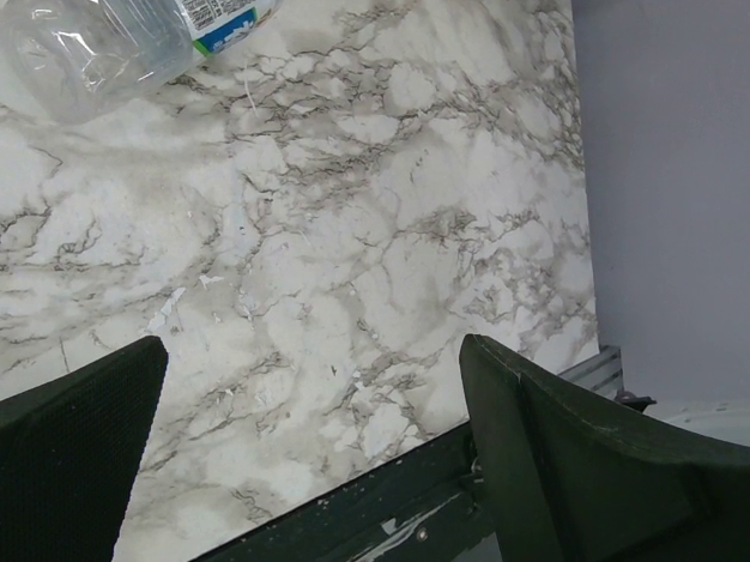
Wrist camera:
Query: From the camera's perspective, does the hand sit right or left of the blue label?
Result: right
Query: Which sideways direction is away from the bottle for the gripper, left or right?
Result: right
